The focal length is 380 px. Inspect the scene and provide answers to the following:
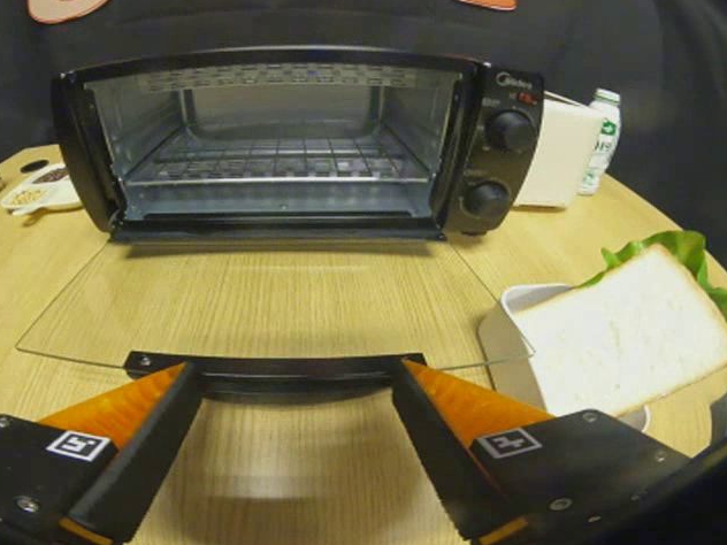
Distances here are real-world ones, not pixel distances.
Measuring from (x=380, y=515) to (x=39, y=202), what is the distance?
50.5 centimetres

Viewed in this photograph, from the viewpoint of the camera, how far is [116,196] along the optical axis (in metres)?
0.262

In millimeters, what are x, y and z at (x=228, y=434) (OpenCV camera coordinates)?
(-72, 108, 187)

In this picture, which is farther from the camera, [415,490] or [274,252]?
[274,252]

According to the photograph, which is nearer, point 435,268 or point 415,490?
point 415,490

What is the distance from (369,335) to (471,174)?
0.159 metres

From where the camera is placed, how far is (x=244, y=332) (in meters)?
0.250

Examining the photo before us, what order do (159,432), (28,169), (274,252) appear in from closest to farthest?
(159,432) → (274,252) → (28,169)

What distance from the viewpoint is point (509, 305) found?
24.3cm

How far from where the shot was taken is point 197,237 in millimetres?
290

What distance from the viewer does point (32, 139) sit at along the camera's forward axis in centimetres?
57.9

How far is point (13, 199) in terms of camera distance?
1.101 ft

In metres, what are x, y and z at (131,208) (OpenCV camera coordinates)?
(-0.206, -0.063, 0.286)

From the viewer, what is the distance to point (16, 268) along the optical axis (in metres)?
0.251

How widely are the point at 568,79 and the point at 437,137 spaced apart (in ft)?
2.208

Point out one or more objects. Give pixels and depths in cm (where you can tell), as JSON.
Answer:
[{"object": "small bottle", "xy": [605, 139]}, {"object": "black toaster oven", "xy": [496, 159], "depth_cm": 27.1}, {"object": "white dish", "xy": [511, 304], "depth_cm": 24.3}, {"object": "wire rack", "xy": [277, 159]}]

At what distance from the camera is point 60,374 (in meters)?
0.184

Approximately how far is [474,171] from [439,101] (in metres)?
0.069
